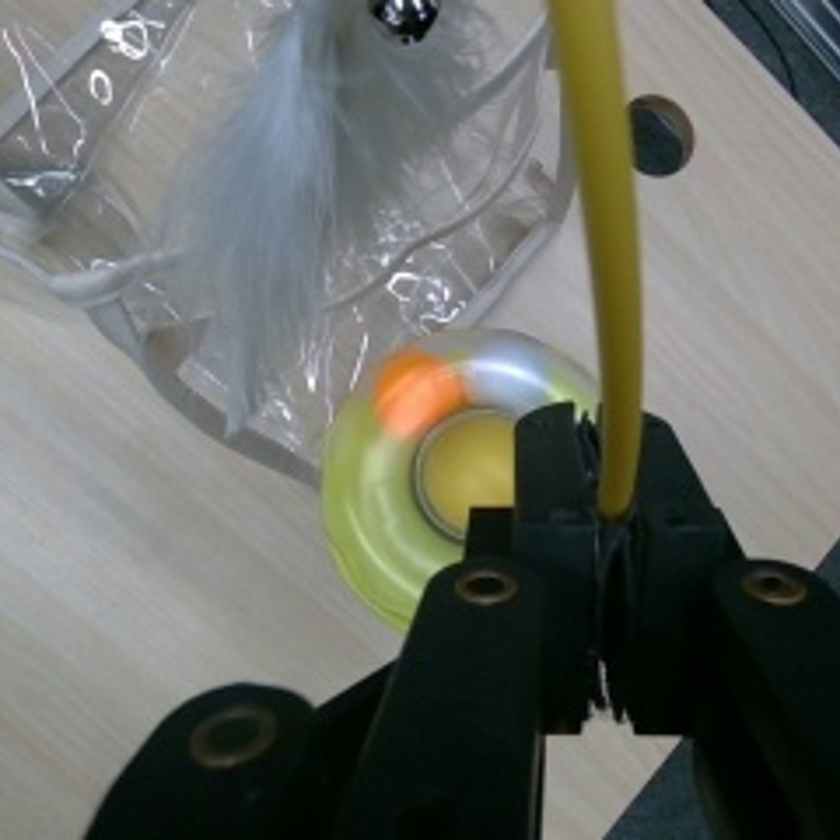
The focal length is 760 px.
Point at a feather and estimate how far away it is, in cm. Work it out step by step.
Pixel: (348, 113)
Endpoints: (210, 139), (377, 233)
Span in pixels = sqrt((377 - 210)^2 + (233 - 139)^2) = 192 px
Physical span: about 10.0 cm
Depth = focal length * physical span / span in pixels = 760 * 10.0 / 192 = 39.6 cm
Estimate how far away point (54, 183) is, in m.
0.38
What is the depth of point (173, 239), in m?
0.40
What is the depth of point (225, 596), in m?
0.39
